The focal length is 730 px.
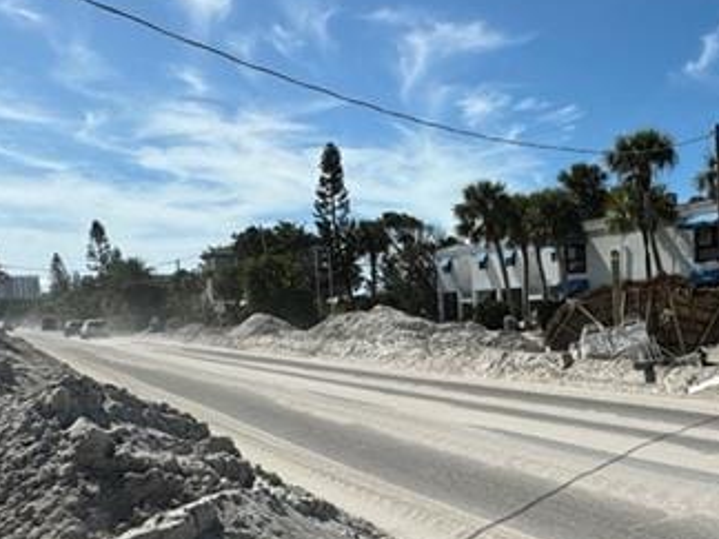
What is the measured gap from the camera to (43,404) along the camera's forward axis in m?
6.95

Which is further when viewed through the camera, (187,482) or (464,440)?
(464,440)

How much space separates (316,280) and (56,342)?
19.2 metres

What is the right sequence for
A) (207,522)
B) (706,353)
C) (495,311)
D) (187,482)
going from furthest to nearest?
(495,311) → (706,353) → (187,482) → (207,522)

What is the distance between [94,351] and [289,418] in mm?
33487

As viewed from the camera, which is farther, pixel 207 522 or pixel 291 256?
pixel 291 256

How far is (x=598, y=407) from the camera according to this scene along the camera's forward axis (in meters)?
14.7

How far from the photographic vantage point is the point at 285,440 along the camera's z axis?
13.3m

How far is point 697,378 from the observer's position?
16.2 meters

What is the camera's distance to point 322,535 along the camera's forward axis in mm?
5440

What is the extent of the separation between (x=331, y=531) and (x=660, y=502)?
3.69m

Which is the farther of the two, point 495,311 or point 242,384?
point 495,311

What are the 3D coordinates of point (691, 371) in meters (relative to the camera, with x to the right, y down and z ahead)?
(8.29, 2.50, 16.87)

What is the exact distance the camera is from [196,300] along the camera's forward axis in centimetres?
8768

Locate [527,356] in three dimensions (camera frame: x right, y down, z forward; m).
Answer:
(5.43, 2.80, 23.06)

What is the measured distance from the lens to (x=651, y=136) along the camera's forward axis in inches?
1356

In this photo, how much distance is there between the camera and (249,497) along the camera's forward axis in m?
5.45

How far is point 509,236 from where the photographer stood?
45.0 metres

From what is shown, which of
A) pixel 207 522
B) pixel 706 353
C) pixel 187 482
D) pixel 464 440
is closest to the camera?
pixel 207 522

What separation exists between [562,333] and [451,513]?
1783 cm

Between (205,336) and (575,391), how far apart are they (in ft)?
156

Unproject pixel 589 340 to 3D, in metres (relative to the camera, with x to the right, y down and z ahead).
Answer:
(7.00, 2.14, 21.39)

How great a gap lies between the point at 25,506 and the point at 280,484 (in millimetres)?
1910
